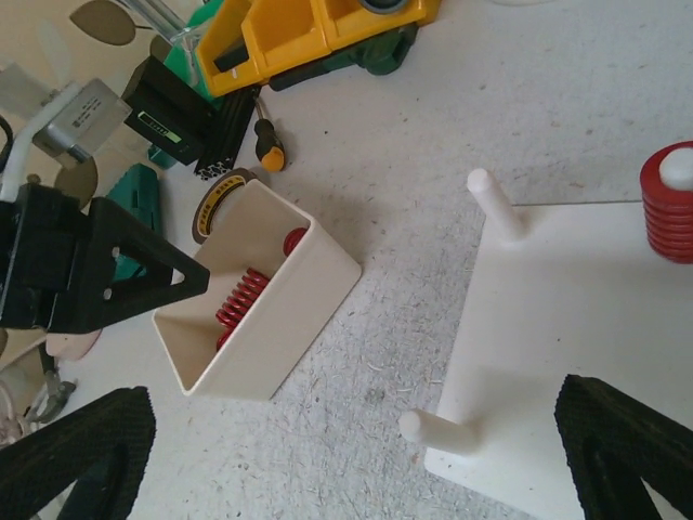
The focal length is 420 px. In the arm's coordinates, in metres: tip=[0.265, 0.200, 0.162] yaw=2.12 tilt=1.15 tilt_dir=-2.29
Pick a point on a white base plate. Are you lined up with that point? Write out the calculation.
White base plate: pixel (578, 298)
Where the gripper would land, going straight down: (524, 472)
Gap right in the image ≈ 0.044 m
Gap up in the image ≈ 0.083 m
Image right, in the arm's axes = (cos(yaw), sin(yaw)) = (cos(2.12), sin(2.12)) = (-0.522, 0.853)
Image up, in the arm's axes = (-sin(yaw), cos(yaw)) = (-0.853, -0.522)
Move = gap right × image right + gap up × image up = 0.044 × (-0.522, 0.853) + 0.083 × (-0.853, -0.522) = (-0.094, -0.006) m
New position = tip + move = (0.265, 0.200) + (-0.094, -0.006) = (0.171, 0.194) m
Distance to move = √((-0.094)² + (-0.006)²) = 0.094 m
Lined up (within 0.02 m)? 0.094 ≥ 0.02, so no
